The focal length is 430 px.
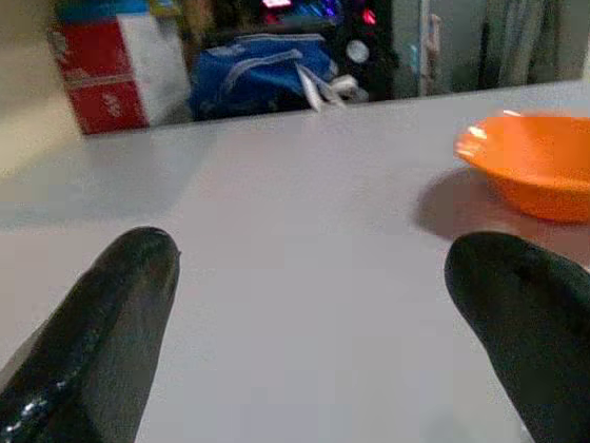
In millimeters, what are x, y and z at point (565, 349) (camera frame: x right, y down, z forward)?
(43, 20, 69)

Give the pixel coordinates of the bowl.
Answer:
(543, 176)

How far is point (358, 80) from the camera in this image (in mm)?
1045

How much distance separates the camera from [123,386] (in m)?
0.070

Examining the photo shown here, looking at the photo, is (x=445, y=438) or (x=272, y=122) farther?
(x=272, y=122)

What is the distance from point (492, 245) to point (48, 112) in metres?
0.872

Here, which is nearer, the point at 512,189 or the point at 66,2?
the point at 512,189

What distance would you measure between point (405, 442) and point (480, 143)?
0.960 ft

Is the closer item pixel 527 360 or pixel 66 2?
pixel 527 360

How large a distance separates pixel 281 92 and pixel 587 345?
0.819m

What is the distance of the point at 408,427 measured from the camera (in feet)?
0.668

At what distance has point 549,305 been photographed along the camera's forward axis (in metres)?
0.071

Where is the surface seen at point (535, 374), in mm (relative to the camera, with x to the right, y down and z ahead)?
(43, 27, 77)

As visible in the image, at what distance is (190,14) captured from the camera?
1.125 meters

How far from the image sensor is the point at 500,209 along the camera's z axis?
372mm

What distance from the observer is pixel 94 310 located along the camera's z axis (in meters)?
0.064

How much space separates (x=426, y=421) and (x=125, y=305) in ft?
0.599

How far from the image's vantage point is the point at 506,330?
8.4 centimetres
